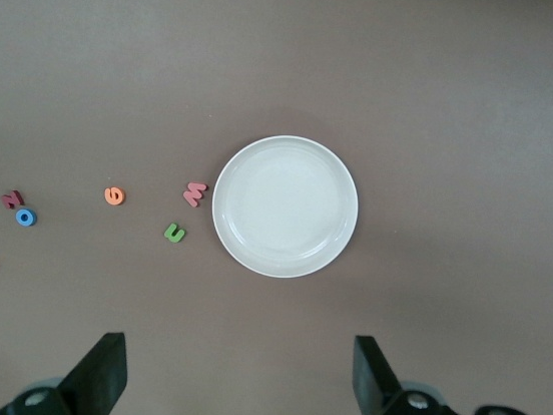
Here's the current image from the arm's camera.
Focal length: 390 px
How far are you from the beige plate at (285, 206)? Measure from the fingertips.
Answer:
about 389 mm
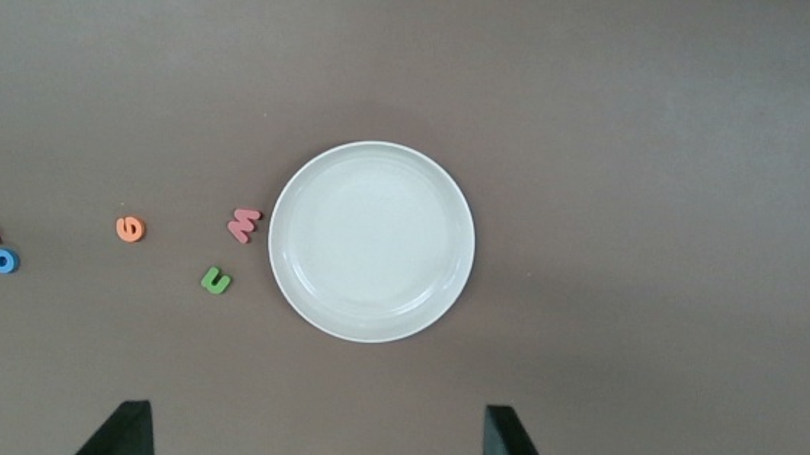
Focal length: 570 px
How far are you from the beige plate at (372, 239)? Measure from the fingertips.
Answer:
about 400 mm
